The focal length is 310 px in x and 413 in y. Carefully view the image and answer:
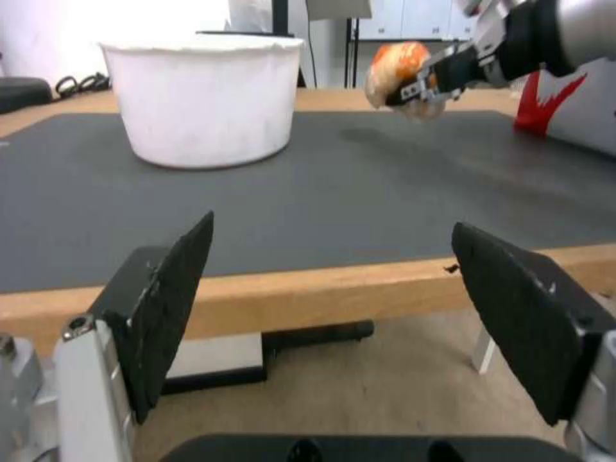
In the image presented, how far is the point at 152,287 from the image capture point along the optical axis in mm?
87

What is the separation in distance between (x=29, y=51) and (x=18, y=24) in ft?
0.13

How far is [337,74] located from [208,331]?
9.405 feet

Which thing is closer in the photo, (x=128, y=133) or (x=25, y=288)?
(x=25, y=288)

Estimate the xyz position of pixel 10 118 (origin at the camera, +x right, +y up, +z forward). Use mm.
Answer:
(-457, 131, 473)

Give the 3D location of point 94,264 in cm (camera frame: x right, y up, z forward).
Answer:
(-14.3, -1.6, 20.7)

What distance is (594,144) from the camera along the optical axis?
40.8cm

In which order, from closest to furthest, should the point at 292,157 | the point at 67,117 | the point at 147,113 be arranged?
the point at 147,113
the point at 292,157
the point at 67,117

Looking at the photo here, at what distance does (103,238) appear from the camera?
23.0cm

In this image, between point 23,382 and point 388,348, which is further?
point 388,348

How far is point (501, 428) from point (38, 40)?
1.51 meters

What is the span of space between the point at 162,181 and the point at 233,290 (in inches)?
6.27

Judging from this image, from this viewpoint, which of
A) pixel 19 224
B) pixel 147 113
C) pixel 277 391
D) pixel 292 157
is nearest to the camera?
pixel 19 224

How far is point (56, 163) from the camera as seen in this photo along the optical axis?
33.4 cm

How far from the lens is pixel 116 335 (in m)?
0.08

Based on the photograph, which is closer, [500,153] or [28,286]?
[28,286]

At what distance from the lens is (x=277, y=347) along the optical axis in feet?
4.00

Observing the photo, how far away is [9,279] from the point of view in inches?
7.60

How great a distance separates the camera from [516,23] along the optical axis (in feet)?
0.97

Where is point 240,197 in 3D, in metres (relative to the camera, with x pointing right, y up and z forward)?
(-0.063, 0.024, 0.290)

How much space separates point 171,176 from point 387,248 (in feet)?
0.73

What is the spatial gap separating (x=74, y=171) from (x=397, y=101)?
387 mm

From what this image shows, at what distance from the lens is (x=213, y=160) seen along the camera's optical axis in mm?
327
